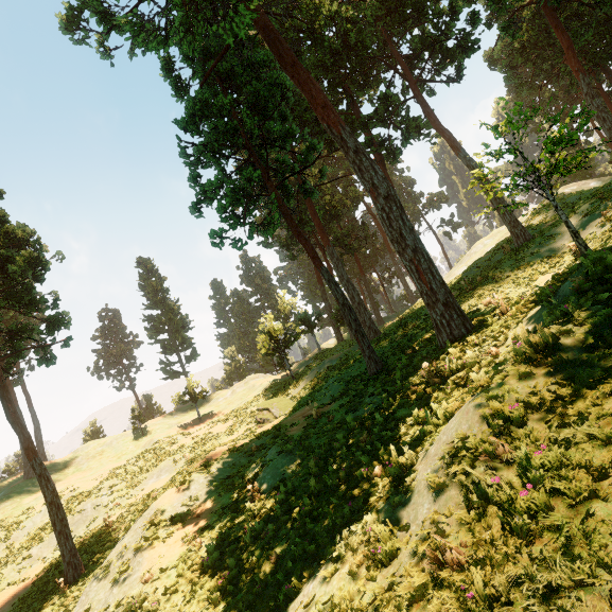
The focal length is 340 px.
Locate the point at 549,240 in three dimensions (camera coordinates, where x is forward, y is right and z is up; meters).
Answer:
(18.69, 13.53, 3.67)

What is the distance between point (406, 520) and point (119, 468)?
32.1m

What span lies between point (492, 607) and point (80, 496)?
32.9m

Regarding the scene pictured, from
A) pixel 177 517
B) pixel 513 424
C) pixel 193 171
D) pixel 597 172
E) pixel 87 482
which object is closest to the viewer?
pixel 513 424

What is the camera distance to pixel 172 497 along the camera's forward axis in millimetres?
14996

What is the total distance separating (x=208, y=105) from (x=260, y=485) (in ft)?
57.8

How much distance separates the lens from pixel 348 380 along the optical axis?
1801 cm

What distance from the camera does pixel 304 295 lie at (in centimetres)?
7665

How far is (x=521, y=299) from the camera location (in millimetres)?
11963

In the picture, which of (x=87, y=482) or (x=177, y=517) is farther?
(x=87, y=482)

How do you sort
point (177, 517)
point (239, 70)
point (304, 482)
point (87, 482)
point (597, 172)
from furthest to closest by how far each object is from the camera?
point (597, 172)
point (87, 482)
point (239, 70)
point (177, 517)
point (304, 482)

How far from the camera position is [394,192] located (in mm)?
14043

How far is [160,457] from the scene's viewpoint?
29.0 m

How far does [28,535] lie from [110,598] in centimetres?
2037

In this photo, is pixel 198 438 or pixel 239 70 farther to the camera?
pixel 198 438

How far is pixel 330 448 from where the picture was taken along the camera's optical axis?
491 inches

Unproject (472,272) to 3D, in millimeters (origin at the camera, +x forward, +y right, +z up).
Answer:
(24207, 11923, 2459)

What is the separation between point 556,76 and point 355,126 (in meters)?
28.2

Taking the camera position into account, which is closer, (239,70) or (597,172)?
(239,70)

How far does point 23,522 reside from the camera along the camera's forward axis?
2617 cm

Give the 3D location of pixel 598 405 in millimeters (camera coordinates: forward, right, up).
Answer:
(4474, 3824, -1296)

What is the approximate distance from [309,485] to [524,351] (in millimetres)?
7850

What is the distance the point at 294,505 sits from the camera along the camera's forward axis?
10238 millimetres
